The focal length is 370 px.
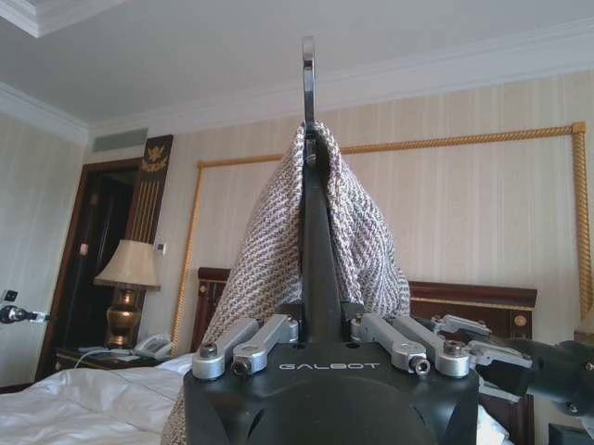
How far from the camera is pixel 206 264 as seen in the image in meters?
2.578

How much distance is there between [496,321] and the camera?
1.659 metres

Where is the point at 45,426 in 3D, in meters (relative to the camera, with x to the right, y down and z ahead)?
(-0.775, 0.610, 1.107)

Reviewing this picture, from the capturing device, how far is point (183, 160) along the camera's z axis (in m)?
2.925

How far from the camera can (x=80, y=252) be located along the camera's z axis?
3460 mm

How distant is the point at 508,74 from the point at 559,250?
968 mm

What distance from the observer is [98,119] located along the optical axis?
345.4 centimetres

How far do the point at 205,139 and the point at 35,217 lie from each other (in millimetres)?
1752

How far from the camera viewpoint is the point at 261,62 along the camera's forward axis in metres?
2.363

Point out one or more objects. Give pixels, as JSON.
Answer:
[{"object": "hanger", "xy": [320, 259]}, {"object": "metal hook", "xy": [307, 65]}, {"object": "jacket", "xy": [362, 233]}]

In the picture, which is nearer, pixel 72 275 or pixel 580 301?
pixel 580 301

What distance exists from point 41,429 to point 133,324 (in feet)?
4.905

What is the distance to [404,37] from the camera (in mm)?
2023

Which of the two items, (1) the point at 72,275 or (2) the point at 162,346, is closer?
(2) the point at 162,346

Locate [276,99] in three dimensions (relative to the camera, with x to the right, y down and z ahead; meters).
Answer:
(-0.162, -0.915, 2.609)

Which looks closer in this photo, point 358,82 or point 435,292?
point 435,292

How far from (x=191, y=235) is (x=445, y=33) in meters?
2.067

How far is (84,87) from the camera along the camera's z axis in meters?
2.892
